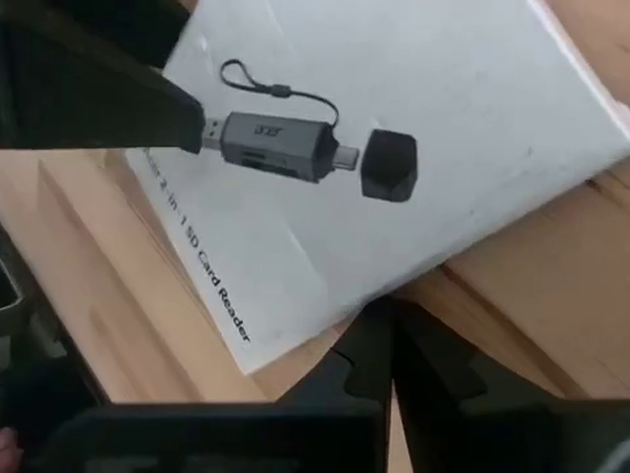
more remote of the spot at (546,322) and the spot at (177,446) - the spot at (546,322)
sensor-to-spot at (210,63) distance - 12.8 cm
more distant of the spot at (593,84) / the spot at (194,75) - the spot at (194,75)
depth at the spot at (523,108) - 7.6 cm
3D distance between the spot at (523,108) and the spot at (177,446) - 7.6 cm
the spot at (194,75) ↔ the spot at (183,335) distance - 10.7 cm
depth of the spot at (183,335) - 18.6 cm
